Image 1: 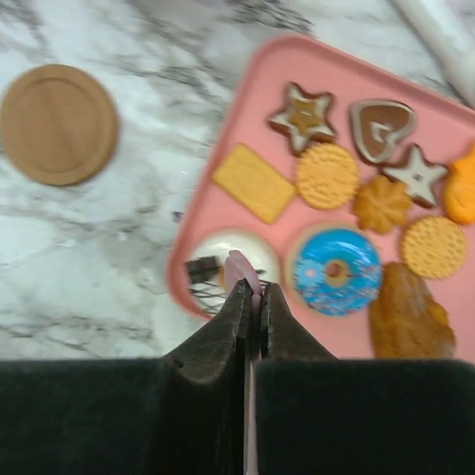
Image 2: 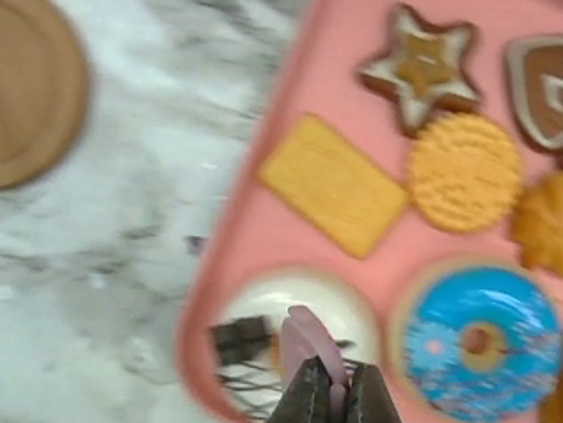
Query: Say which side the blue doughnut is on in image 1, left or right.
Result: right
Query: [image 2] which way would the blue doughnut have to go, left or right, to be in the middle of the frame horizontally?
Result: left
